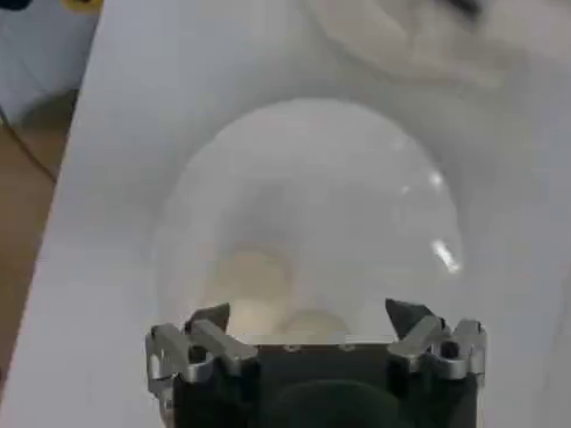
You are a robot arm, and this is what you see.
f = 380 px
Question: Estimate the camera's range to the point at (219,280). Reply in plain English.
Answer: Its depth is about 352 millimetres.

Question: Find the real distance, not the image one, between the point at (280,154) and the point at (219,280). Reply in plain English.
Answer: My estimate is 130 millimetres.

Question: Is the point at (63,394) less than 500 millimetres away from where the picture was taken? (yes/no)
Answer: Yes.

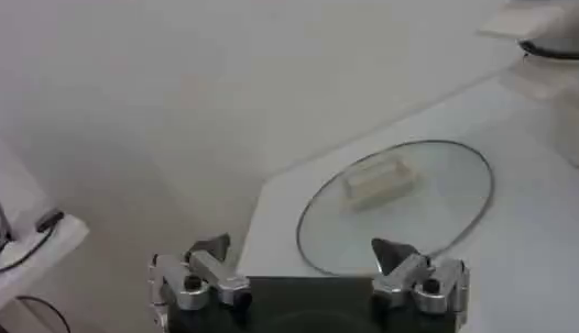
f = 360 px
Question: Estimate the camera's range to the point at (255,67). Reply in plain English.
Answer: Its depth is about 709 millimetres.

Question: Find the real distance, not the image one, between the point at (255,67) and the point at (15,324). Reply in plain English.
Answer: My estimate is 824 millimetres.

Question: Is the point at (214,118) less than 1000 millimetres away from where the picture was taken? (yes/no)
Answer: Yes.

